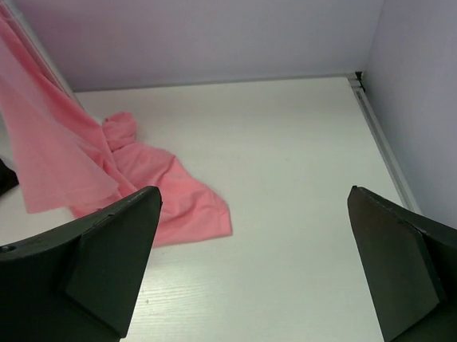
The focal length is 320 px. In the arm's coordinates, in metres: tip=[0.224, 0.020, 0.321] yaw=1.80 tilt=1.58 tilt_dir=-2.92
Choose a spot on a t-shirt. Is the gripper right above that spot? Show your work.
T-shirt: pixel (191, 208)
Where the gripper would land: (261, 338)
Offset right in the image ~ -0.113 m
Offset up in the image ~ 0.190 m
Image right, in the arm's axes = (cos(yaw), sin(yaw)) = (cos(1.80), sin(1.80)) = (-0.227, 0.974)
Image up, in the arm's axes = (-sin(yaw), cos(yaw)) = (-0.974, -0.227)
Move = offset right * image right + offset up * image up = -0.113 * (-0.227, 0.974) + 0.190 * (-0.974, -0.227) = (-0.159, -0.153) m
New position = tip + move = (0.224, 0.020) + (-0.159, -0.153) = (0.065, -0.133) m
Distance to move = sqrt((-0.159)**2 + (-0.153)**2) = 0.221 m
Lined up (within 0.02 m)? 0.221 >= 0.02, so no
